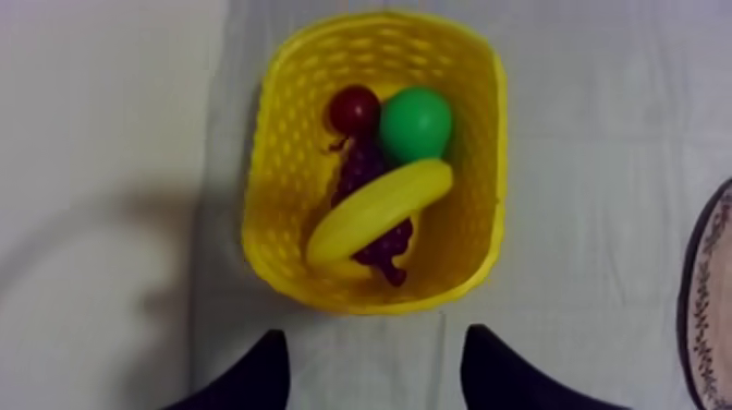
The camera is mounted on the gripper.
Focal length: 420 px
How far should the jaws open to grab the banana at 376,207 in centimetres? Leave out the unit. 3.8
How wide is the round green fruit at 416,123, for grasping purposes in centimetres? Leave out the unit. 6.1
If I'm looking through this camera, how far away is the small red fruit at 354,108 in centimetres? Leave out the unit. 35.0
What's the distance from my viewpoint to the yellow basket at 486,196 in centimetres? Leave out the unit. 29.4
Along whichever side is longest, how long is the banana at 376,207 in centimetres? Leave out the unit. 13.2
